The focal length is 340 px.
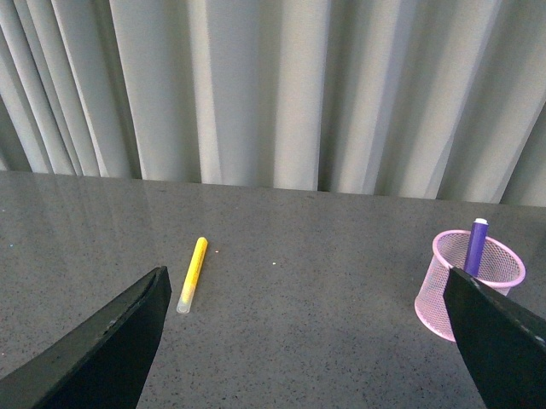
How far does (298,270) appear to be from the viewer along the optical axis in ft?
1.56

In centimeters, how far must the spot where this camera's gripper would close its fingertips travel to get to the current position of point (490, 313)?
4.8

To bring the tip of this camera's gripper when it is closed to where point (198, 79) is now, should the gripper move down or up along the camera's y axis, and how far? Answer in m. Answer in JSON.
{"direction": "up", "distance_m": 0.240}

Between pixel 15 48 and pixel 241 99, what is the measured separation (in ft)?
1.22

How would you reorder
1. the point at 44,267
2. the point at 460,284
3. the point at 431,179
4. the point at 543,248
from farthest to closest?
the point at 431,179, the point at 543,248, the point at 44,267, the point at 460,284

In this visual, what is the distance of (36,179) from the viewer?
688mm

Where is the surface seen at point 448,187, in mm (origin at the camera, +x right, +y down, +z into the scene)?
(366, -45, 706)

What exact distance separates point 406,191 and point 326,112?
230mm

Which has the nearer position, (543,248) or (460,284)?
(460,284)

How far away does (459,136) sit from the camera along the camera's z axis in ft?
2.08

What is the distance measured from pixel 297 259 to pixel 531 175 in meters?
0.52

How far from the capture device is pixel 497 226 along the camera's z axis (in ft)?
1.96

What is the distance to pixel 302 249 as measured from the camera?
20.37 inches

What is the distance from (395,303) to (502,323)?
0.38m

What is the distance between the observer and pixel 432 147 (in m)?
0.62

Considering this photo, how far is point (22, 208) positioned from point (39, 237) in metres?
0.12

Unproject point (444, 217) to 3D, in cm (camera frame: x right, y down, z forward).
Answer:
(31.1, 1.5, 61.4)

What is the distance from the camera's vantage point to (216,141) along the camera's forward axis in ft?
2.05

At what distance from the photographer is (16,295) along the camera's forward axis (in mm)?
420

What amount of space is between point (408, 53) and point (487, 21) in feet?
0.38

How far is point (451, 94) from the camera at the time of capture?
0.56 metres

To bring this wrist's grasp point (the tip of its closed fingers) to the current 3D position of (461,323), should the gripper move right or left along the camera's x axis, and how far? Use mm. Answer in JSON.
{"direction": "right", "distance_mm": 42}

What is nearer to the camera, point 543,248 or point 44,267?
point 44,267

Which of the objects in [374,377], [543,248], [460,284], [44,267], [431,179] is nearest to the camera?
[460,284]

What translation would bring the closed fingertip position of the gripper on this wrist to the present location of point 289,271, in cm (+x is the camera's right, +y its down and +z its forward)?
(1.5, 6.5, 37.3)

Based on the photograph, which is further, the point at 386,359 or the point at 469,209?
the point at 469,209

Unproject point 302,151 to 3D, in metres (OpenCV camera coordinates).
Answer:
(0.055, -0.108, 0.630)
